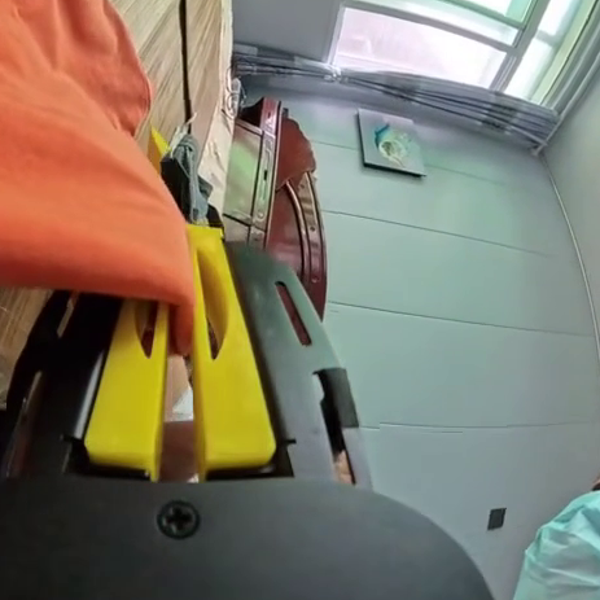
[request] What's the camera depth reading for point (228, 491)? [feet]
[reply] 0.2
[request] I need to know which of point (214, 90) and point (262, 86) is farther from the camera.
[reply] point (262, 86)
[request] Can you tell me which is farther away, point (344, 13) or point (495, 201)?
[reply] point (495, 201)
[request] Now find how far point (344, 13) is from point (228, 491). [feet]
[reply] 9.1
